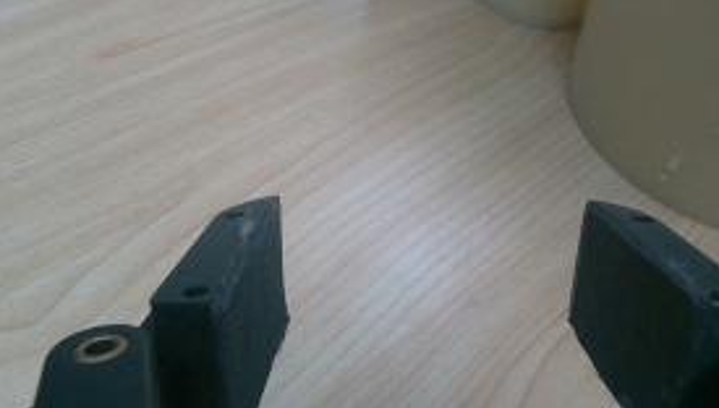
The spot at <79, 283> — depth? The camera is 18cm from the spot at <79, 283>.
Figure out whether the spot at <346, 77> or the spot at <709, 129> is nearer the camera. Going with the spot at <709, 129>.
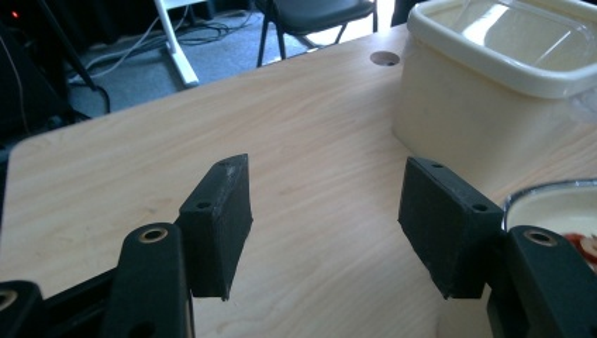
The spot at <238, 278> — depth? The camera is 27cm from the spot at <238, 278>.
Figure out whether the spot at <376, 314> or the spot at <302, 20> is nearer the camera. Going with the spot at <376, 314>.
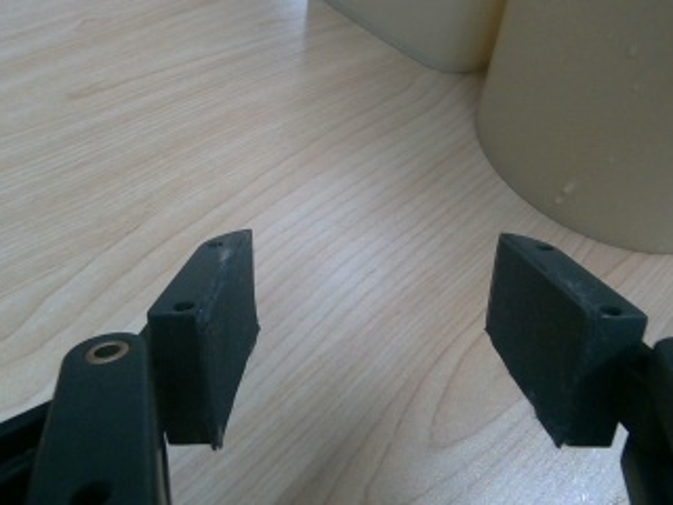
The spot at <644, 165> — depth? The camera is 16cm from the spot at <644, 165>.
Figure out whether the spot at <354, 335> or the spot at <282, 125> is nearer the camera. Going with the spot at <354, 335>.
